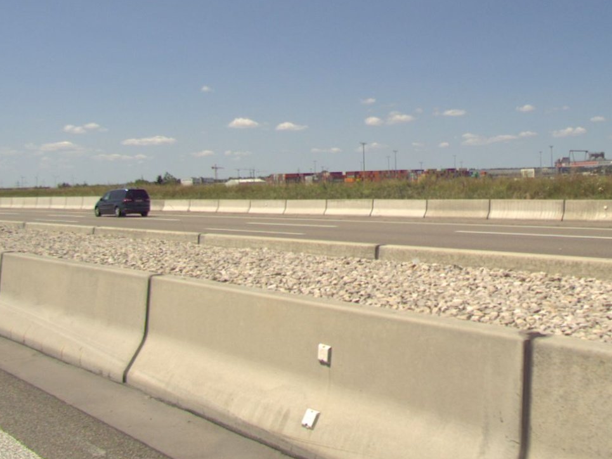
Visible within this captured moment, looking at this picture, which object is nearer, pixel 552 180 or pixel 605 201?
pixel 605 201

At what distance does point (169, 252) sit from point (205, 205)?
36.7 m

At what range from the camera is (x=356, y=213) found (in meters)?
32.7

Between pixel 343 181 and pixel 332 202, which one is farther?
pixel 343 181

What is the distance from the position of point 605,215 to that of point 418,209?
921cm

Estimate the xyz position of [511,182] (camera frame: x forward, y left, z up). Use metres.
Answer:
(29.60, -9.98, 2.17)

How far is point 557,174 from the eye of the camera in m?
28.1

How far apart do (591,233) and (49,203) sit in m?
56.2

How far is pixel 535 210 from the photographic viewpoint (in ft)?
81.4

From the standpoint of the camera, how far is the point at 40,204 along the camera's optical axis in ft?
217

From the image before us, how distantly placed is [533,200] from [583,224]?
5870 millimetres

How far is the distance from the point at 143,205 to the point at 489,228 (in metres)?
21.9

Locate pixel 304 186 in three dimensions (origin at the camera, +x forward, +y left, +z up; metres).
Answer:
(41.74, 0.04, 2.74)

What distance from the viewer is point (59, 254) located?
26.7ft

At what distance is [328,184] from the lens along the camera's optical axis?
4062 cm

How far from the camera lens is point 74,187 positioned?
7119 centimetres

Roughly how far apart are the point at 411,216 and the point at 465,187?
4023 millimetres

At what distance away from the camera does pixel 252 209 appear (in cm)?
3971

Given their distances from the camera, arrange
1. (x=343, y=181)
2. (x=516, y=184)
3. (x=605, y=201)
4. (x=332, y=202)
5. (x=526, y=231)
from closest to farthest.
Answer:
(x=526, y=231), (x=605, y=201), (x=516, y=184), (x=332, y=202), (x=343, y=181)

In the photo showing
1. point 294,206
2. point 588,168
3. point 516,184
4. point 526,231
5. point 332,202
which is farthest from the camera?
point 294,206

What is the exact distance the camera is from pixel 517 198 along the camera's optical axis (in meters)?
28.8

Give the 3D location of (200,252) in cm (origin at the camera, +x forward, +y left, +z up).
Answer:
(743, 115, -24)

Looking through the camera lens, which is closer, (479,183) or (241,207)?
(479,183)
